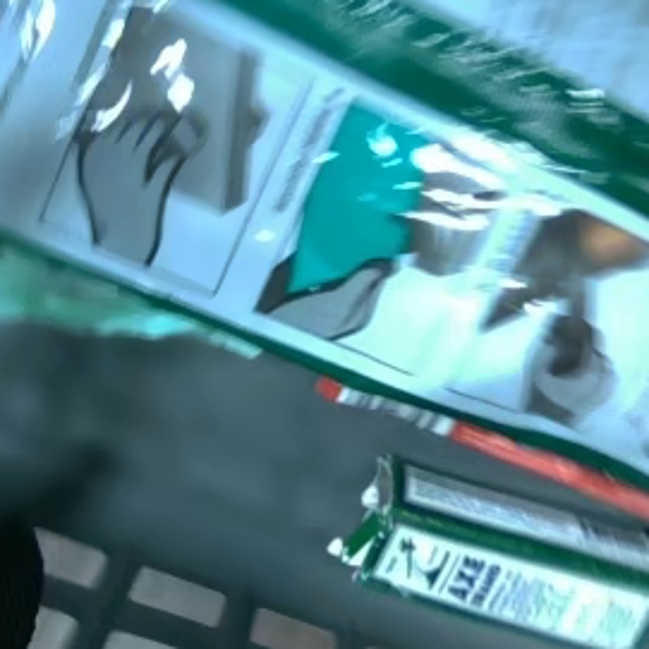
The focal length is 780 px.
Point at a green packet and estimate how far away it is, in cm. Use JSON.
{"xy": [504, 559], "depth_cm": 22.5}
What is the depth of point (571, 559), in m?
0.231
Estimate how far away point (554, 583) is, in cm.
22.9
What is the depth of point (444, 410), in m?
0.234
